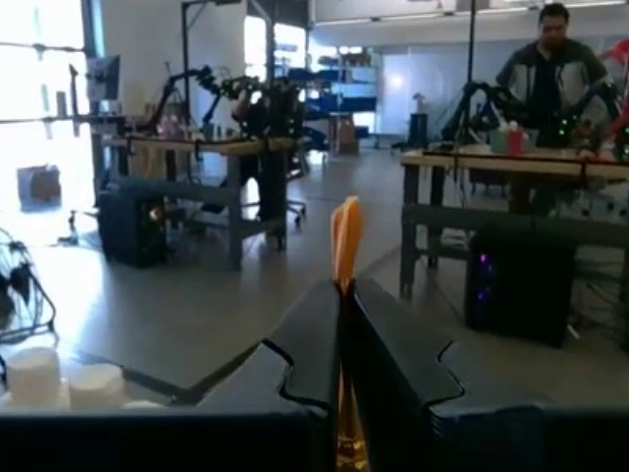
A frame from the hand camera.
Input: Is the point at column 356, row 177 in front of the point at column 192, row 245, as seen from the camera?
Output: No.
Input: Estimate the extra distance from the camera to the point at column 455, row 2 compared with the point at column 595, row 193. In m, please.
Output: 2.15
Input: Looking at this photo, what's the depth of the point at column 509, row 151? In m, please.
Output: 2.62
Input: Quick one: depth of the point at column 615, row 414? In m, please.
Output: 0.04
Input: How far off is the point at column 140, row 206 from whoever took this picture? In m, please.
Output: 3.35
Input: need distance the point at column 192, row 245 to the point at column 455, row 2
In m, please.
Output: 3.43
